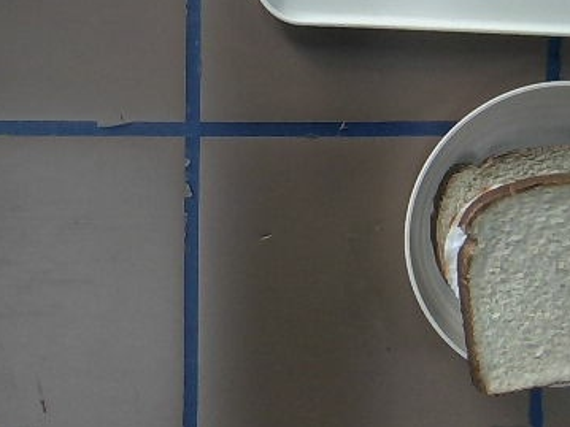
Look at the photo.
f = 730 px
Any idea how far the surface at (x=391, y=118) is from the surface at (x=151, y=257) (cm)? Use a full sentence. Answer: In the real scene, the surface at (x=391, y=118) and the surface at (x=151, y=257) are separated by 18.8 cm, point to point.
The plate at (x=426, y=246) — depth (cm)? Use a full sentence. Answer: From where the picture was taken, the plate at (x=426, y=246) is about 51.4 cm away.
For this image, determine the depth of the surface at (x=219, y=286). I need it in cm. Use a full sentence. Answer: Measured from the camera, the surface at (x=219, y=286) is 50.7 cm away.
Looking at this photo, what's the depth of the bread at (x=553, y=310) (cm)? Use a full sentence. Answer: The z-distance from the camera to the bread at (x=553, y=310) is 48.6 cm.
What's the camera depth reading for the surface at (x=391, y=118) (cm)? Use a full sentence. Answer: From the look of it, the surface at (x=391, y=118) is 50.4 cm from the camera.
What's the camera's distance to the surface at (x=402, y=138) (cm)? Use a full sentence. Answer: The surface at (x=402, y=138) has a depth from the camera of 50.7 cm.
